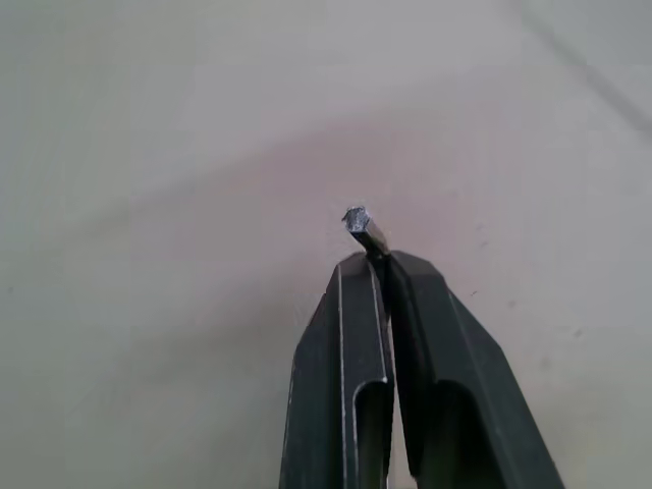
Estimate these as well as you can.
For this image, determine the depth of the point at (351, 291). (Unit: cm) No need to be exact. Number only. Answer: 8
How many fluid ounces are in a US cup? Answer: 8 fluid ounces
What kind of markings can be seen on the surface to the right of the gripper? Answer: There are a few small dark specks on it.
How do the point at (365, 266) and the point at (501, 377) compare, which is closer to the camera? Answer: point at (501, 377)
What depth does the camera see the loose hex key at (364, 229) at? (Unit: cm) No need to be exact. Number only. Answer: 8
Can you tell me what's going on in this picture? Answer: Two dark gripper fingers are pinching a small, shiny metal piece above a pale, blurry surface.
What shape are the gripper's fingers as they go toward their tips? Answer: They taper to narrow, blunt tips.
